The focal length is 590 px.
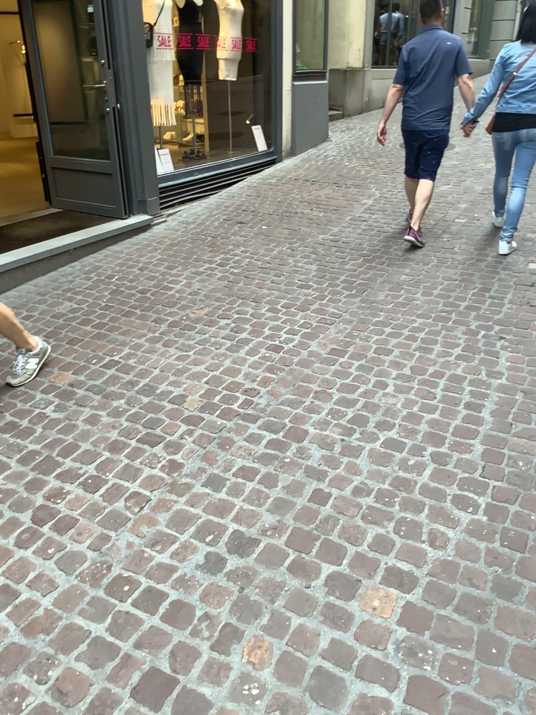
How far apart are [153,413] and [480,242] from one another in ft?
10.2

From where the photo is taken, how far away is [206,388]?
294 centimetres

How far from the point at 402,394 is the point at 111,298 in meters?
2.09

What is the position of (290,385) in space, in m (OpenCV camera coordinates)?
(0.12, 0.18, 2.93)

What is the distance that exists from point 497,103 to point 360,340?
2.11 meters

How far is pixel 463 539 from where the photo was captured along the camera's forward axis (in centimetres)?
200

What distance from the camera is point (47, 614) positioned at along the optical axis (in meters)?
1.83

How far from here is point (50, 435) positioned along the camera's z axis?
104 inches

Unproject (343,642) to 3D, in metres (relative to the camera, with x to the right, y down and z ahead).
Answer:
(0.22, 0.83, 1.69)

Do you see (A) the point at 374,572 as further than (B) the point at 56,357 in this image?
No

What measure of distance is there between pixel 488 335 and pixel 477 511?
1.41m

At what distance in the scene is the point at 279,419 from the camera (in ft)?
8.82

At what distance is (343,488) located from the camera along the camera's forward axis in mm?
2260

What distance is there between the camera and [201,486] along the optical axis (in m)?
2.32

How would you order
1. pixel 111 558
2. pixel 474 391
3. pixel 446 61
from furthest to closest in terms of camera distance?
pixel 446 61 → pixel 474 391 → pixel 111 558

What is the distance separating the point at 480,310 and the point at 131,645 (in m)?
2.72

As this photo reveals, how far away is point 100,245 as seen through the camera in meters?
4.86

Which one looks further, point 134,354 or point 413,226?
point 413,226

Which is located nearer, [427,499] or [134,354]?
[427,499]

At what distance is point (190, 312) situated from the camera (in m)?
3.70

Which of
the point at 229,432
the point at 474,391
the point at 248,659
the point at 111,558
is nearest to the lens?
the point at 248,659

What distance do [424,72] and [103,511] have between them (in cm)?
375

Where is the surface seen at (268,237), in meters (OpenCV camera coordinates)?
(0.01, -0.94, 4.94)
